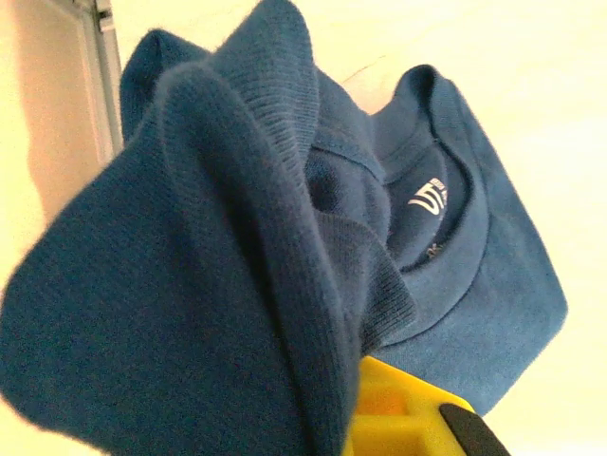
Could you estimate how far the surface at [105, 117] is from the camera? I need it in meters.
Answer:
0.319m
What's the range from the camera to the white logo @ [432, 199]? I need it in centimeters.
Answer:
20.2cm
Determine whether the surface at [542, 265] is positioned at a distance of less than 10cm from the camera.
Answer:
no
